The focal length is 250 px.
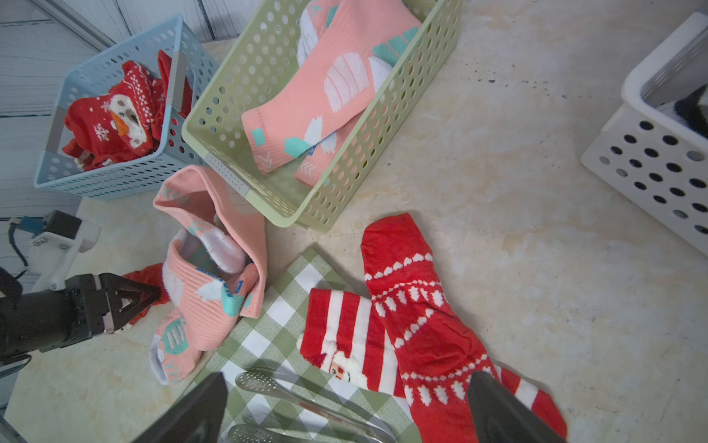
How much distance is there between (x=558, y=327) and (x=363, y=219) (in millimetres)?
201

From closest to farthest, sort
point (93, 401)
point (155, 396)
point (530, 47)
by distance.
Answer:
point (530, 47)
point (155, 396)
point (93, 401)

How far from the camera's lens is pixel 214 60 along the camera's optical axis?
1.317 feet

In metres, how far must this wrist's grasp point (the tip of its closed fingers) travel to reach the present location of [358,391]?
0.174

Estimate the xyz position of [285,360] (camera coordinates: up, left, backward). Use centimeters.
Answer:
(-13.1, 7.2, -27.9)

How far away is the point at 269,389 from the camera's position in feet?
0.861

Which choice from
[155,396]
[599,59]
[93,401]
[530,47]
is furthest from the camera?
[93,401]

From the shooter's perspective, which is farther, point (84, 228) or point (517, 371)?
point (84, 228)

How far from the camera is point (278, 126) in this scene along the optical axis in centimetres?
32.2

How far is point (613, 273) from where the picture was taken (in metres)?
0.206

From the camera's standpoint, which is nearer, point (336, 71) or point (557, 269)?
point (557, 269)

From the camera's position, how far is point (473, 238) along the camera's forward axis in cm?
24.6

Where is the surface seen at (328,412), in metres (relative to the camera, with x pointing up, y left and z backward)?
(-0.164, 0.021, -0.247)

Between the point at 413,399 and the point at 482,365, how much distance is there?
0.066m

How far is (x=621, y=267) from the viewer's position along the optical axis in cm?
20.5

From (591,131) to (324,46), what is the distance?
10.71 inches

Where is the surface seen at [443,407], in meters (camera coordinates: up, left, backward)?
(-0.128, -0.076, -0.199)

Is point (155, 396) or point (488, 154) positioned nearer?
point (488, 154)

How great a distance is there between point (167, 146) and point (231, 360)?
25.8 centimetres

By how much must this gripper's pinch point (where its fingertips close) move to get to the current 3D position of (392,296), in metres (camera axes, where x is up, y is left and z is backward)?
(-0.005, -0.043, -0.151)

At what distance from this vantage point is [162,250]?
39.2 centimetres

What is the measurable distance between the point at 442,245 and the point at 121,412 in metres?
0.490

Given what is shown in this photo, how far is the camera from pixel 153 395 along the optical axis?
1.122 feet

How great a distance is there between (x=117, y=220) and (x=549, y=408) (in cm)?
64.6

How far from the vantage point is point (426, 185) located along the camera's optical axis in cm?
27.2

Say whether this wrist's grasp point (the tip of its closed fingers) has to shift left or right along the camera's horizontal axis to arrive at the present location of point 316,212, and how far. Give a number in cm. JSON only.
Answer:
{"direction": "left", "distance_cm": 3.3}

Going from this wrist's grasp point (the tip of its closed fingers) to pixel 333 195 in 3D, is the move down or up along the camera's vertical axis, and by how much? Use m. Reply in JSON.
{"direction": "up", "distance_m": 0.089}
